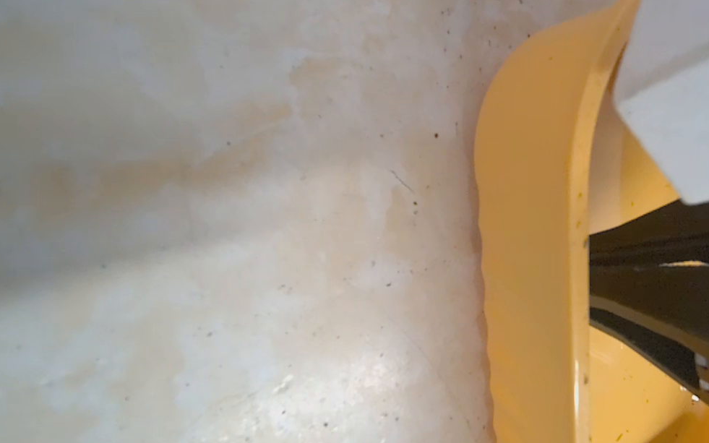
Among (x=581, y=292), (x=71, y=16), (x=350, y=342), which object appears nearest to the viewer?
(x=581, y=292)

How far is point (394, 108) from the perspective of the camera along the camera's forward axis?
0.149m

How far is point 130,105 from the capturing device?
129 millimetres

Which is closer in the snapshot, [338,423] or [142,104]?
[142,104]

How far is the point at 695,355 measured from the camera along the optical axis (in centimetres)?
11.5

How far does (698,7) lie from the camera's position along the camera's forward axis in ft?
0.178

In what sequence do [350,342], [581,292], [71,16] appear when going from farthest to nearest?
[350,342]
[71,16]
[581,292]

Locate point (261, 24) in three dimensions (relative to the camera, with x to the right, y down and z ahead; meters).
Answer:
(-0.022, -0.047, 0.134)

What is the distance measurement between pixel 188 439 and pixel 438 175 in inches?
3.99

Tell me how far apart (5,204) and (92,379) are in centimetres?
4.3

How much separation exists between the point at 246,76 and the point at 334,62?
0.024 meters

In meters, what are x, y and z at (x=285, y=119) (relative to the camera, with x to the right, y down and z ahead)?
(-0.017, -0.026, 0.140)

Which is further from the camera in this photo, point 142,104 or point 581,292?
point 142,104

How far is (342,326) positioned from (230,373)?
0.033m

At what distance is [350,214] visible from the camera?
0.496 feet

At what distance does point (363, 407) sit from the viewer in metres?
0.166

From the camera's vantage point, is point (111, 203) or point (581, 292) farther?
point (111, 203)

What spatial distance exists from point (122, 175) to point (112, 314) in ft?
0.106

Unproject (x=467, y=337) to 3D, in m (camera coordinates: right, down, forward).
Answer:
(0.043, 0.040, 0.175)

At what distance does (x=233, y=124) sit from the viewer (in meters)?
0.136

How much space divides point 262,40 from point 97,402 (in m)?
0.095

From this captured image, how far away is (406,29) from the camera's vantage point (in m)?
0.145

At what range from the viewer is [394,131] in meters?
0.150
